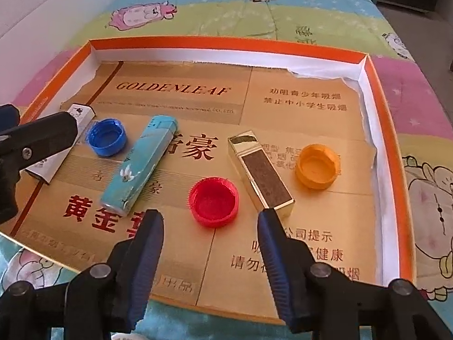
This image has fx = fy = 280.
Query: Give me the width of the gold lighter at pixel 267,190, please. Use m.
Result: Approximately 0.021 m.
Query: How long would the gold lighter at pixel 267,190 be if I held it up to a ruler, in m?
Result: I'd put the gold lighter at pixel 267,190 at 0.064 m.
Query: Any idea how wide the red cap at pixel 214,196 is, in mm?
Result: About 31 mm across.
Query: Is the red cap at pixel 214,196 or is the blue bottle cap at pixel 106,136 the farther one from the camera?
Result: The blue bottle cap, by depth.
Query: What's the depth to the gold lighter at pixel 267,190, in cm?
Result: It's about 16.1 cm away.
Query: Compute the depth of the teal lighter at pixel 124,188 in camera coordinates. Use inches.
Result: It's about 6.9 in away.
